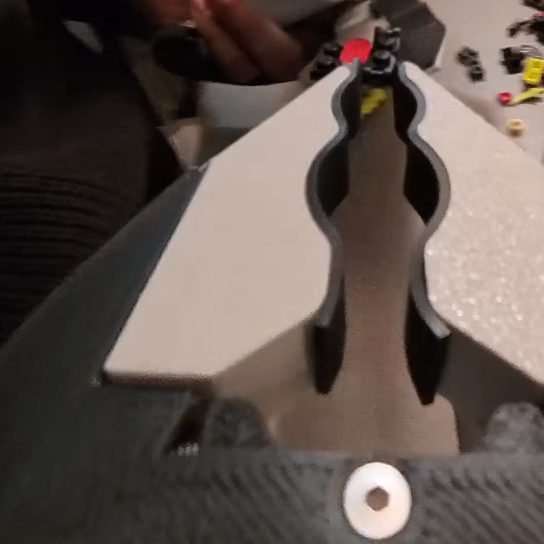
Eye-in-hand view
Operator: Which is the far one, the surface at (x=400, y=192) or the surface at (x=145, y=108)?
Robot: surface at (x=145, y=108)
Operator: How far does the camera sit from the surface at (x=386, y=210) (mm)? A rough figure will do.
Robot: 272
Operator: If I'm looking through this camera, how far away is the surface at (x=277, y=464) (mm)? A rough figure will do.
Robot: 60
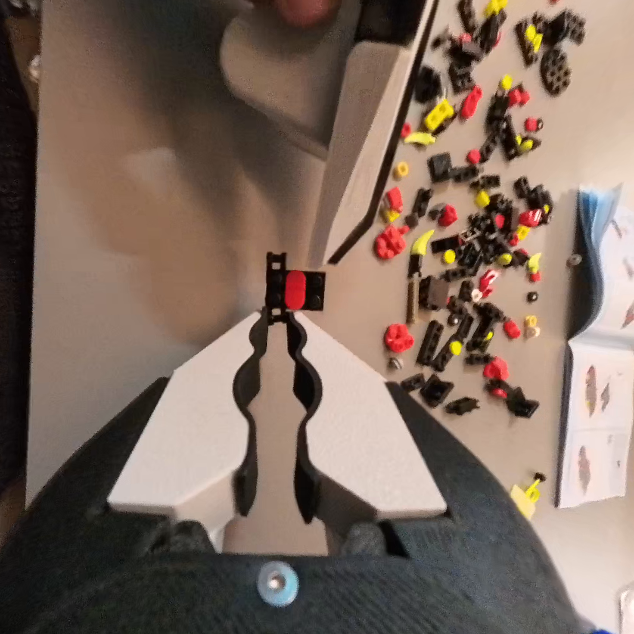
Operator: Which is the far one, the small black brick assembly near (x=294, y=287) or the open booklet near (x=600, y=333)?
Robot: open booklet
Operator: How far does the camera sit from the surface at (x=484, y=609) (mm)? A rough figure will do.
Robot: 47
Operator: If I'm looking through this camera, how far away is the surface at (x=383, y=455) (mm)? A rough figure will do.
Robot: 73
